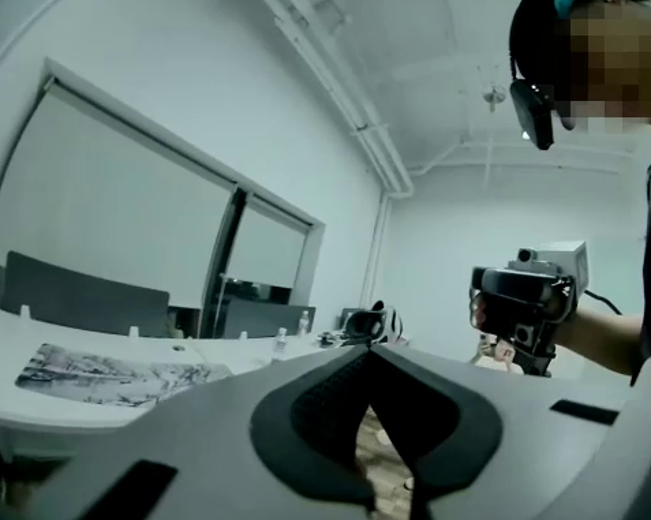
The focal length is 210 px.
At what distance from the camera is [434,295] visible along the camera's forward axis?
207.1 cm

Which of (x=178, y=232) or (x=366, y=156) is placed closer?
(x=178, y=232)

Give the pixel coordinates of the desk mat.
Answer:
(122, 374)

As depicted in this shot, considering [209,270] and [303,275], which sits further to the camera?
[303,275]

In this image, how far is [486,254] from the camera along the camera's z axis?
71.81 inches

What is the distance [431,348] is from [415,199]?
1.825 meters

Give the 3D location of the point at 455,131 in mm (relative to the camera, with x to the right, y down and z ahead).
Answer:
(1320, -1367, 1659)

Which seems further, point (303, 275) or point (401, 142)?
point (401, 142)

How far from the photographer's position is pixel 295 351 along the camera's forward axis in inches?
45.09

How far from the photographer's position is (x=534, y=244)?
1520mm

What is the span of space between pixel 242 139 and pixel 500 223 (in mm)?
2533

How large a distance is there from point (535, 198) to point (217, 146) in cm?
297.4

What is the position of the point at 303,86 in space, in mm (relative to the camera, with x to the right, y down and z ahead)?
(-195, -1165, 1152)

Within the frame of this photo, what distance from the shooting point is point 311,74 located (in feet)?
3.840

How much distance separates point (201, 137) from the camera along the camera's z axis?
0.804 meters

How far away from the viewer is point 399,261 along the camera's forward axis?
237.1 centimetres

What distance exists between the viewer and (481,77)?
975 mm

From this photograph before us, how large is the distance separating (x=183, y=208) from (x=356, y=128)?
149.8cm
